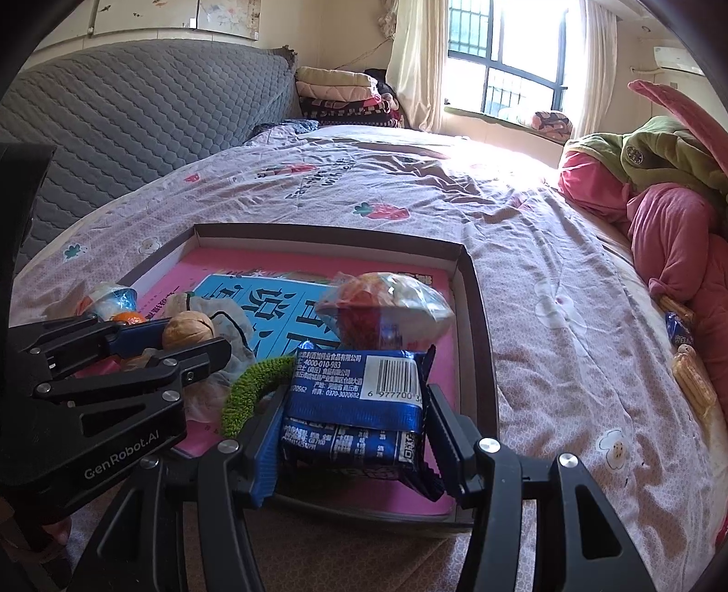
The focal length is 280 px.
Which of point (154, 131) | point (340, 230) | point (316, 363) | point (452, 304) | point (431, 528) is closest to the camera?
point (431, 528)

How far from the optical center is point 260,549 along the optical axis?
81 mm

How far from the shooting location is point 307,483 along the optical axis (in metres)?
0.104

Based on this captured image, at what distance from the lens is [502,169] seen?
0.678 metres

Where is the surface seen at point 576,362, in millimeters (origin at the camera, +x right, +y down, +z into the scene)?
(164, 47, 167)

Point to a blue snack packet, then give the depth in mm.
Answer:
[354,401], 98 mm

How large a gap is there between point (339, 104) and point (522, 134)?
1.780m

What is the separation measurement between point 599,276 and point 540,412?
0.253m

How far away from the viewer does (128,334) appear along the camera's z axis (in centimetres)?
11.6

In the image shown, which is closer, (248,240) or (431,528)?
(431,528)

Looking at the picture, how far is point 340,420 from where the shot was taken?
0.092 m

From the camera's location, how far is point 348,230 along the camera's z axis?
26.5cm

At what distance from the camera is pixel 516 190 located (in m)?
0.476

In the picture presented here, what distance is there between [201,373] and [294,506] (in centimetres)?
7.7

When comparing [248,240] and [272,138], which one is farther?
[272,138]

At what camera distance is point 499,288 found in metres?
0.248

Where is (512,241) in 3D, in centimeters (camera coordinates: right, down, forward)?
(19.9, -7.6, 33.8)

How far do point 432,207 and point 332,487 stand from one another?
1.287 ft
